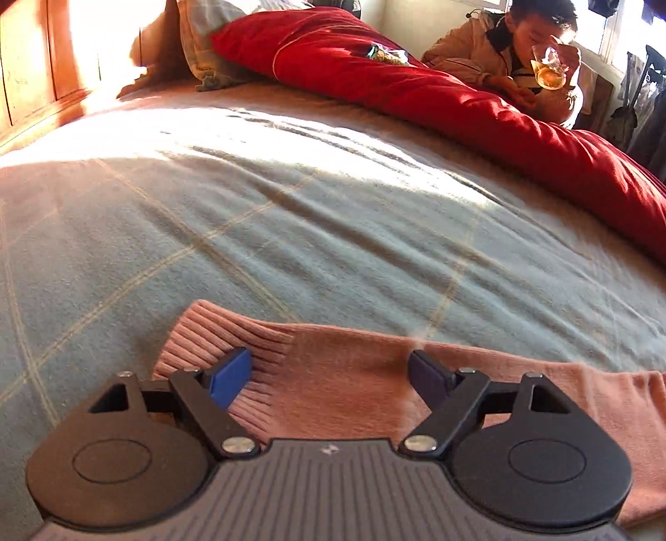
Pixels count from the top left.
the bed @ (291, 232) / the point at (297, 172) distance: 9.5 cm
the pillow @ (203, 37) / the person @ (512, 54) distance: 74.7 cm
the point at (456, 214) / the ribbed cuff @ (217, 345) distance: 24.5 cm
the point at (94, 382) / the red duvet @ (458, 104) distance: 52.4 cm
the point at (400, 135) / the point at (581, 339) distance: 35.8 cm
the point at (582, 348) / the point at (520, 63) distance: 74.1 cm
